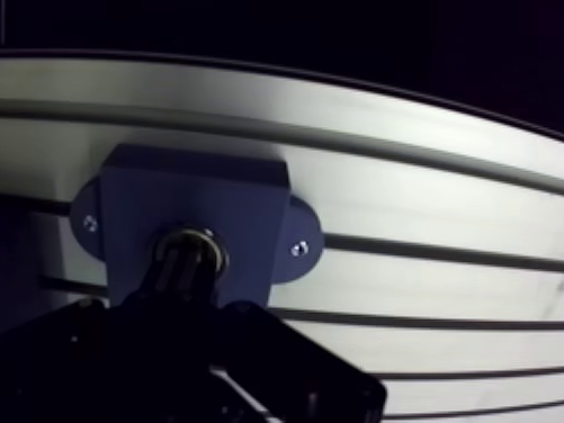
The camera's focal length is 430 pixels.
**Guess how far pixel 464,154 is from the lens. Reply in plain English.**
Looking through the camera, pixel 464,154 is about 7.4 inches away.

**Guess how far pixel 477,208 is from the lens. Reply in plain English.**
Looking through the camera, pixel 477,208 is about 8.0 inches away.

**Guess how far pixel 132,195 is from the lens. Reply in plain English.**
Looking through the camera, pixel 132,195 is about 6.4 inches away.

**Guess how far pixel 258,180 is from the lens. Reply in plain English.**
Looking through the camera, pixel 258,180 is about 6.6 inches away.

